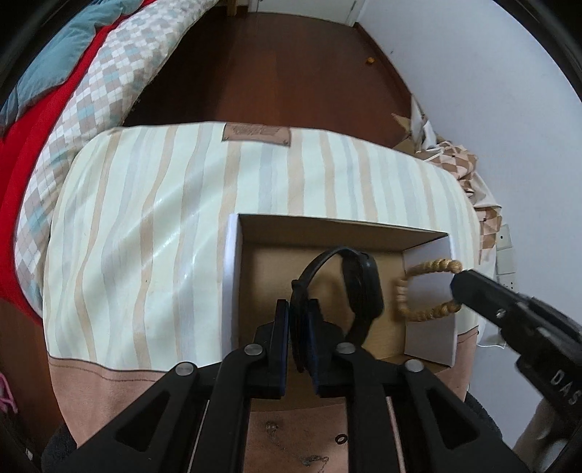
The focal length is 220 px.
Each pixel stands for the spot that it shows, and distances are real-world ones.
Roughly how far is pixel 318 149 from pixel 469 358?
357 millimetres

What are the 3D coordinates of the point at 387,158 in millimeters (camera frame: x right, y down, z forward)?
(120, -112, 250)

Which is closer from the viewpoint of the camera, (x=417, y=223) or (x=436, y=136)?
(x=417, y=223)

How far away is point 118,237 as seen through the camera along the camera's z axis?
0.167m

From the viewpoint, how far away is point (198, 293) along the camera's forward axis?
176 millimetres

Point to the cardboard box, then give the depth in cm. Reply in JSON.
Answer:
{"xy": [233, 277], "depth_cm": 12.2}

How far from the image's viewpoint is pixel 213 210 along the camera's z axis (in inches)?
7.62

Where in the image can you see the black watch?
(358, 291)

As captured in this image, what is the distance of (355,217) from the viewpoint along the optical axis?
22.4cm

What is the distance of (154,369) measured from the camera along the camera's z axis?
15.1cm

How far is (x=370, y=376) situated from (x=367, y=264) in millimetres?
55

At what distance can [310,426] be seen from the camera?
0.551 ft

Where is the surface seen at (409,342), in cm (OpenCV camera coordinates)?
(12.4, 10.2, 19.7)

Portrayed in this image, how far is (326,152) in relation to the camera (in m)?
0.233

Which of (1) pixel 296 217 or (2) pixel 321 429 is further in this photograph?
(2) pixel 321 429

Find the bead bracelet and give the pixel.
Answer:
[424,289]

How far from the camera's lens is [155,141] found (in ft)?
0.654

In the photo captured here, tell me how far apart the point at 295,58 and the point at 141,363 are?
54.37 inches

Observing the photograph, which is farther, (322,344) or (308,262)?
(308,262)

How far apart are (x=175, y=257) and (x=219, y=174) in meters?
0.089
